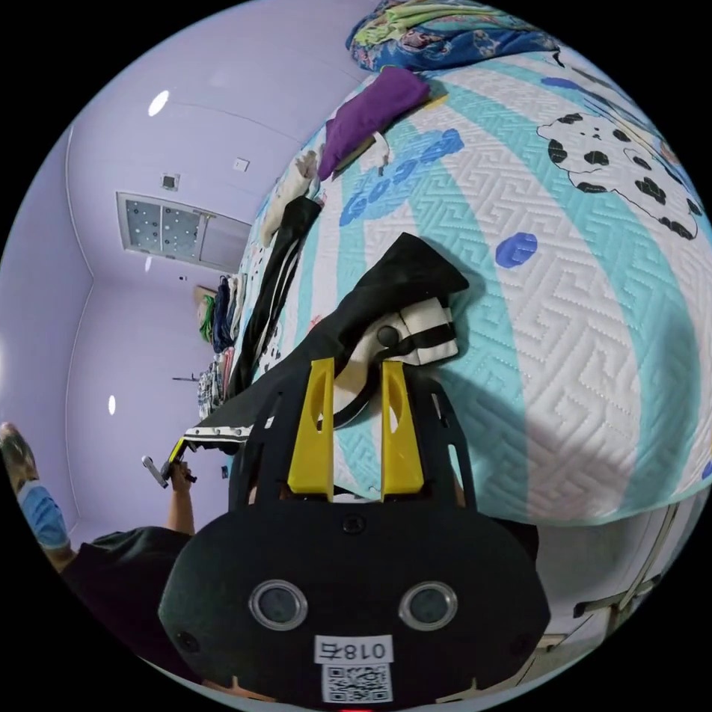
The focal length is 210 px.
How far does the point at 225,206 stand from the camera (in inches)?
45.04

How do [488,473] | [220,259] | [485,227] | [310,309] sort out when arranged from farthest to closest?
[220,259] → [310,309] → [485,227] → [488,473]

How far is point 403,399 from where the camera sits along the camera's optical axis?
9.0 centimetres

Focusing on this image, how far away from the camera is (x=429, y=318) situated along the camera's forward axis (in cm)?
12.7

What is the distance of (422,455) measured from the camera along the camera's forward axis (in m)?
0.07

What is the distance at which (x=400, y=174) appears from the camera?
0.21 m

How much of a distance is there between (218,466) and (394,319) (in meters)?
2.86

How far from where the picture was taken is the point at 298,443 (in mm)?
71

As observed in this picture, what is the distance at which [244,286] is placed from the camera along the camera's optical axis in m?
0.84

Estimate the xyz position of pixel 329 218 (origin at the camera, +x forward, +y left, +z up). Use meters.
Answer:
(0.332, 0.048, 0.247)

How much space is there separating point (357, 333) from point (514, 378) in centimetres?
10.4

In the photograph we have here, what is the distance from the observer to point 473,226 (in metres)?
0.13

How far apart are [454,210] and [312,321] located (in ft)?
0.73

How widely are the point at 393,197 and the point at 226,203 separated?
5.306ft

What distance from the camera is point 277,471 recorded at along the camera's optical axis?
6.1cm

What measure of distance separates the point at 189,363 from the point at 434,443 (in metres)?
2.82

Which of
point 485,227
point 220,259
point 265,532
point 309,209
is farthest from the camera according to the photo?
point 220,259

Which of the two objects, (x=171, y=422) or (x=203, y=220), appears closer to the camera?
(x=203, y=220)

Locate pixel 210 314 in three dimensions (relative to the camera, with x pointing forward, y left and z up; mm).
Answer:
(2076, 1675, 489)

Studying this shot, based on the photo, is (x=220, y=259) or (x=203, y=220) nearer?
(x=203, y=220)

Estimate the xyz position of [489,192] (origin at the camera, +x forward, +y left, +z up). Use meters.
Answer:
(0.123, -0.110, 0.136)

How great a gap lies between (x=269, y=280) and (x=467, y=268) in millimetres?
393

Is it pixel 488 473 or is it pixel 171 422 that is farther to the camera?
pixel 171 422
